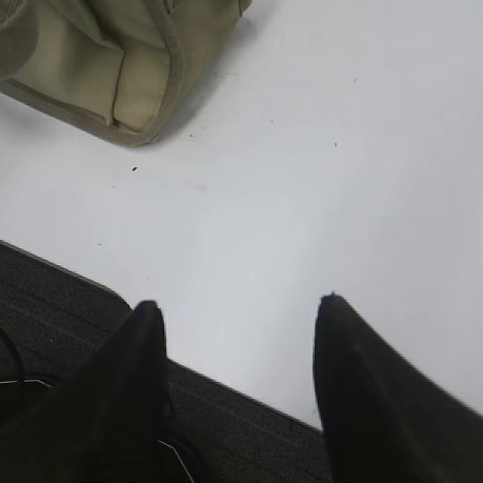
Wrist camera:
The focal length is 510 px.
Along where the gripper points, the separation between its tips and the yellow bag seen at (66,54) is 25.9 centimeters.
In the wrist camera view, aligning the jaws with the yellow bag takes a move of 10.8 centimeters left and 4.0 centimeters up.
